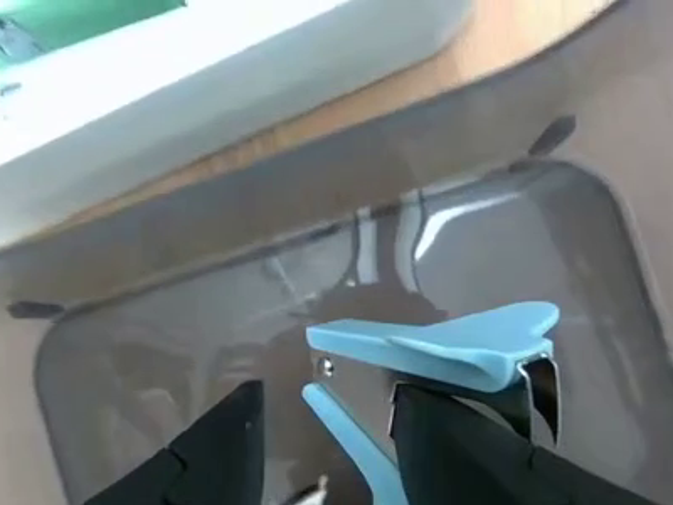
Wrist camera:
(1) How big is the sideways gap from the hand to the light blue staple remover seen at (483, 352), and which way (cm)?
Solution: 2.5 to the right
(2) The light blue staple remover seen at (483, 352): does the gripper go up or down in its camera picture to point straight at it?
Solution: up
